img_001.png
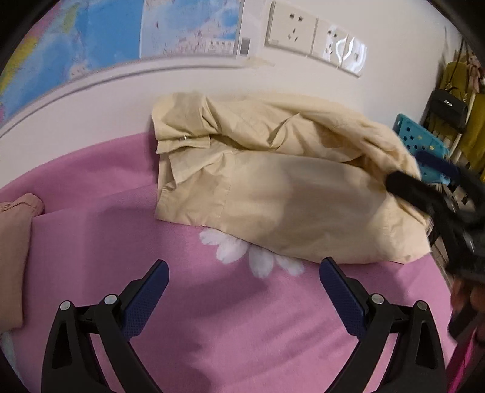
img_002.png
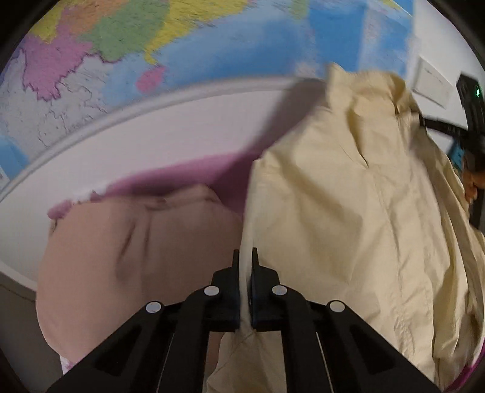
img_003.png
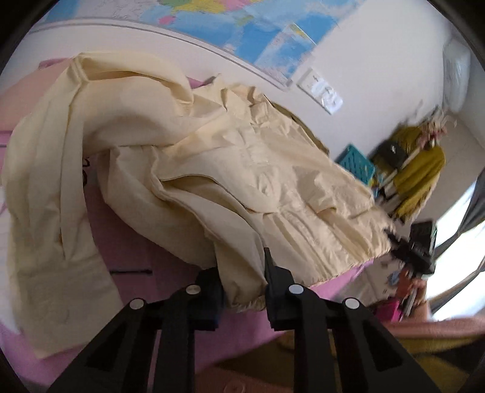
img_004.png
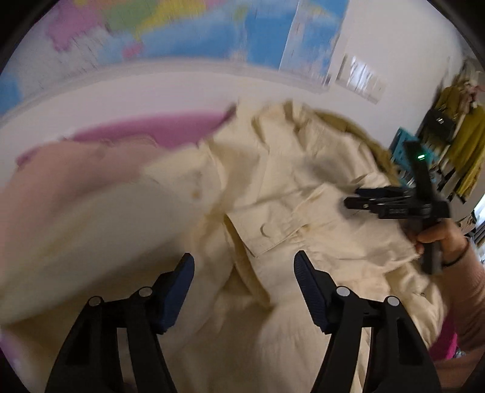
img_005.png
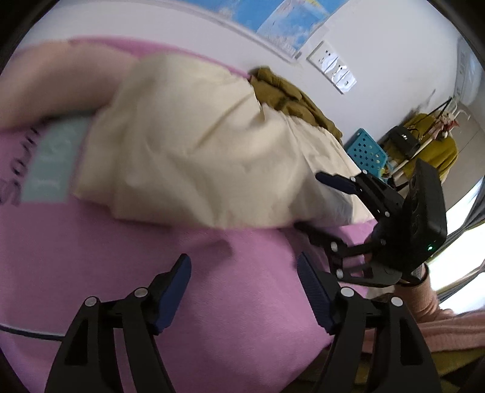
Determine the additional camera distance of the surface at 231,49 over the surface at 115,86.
19.4 centimetres
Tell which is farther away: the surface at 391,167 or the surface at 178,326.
The surface at 391,167
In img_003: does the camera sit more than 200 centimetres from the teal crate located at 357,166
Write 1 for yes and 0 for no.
0
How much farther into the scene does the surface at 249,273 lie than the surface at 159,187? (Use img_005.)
3.1 centimetres
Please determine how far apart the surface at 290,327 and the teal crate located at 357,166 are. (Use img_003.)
98.0 centimetres
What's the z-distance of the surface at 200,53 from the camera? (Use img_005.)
30.0 centimetres
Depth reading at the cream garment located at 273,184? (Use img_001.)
17.8 centimetres
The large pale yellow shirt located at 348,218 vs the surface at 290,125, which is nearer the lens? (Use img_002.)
The large pale yellow shirt located at 348,218
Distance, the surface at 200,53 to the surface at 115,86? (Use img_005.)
28.7 centimetres
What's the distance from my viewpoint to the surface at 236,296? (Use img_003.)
8.3 centimetres
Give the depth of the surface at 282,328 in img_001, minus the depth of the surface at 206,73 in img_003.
-26.6 centimetres
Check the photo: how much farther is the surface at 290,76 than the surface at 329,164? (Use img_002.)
3.3 centimetres
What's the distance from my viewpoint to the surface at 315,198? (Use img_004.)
23.4 centimetres
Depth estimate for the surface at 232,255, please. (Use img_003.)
8.9 centimetres
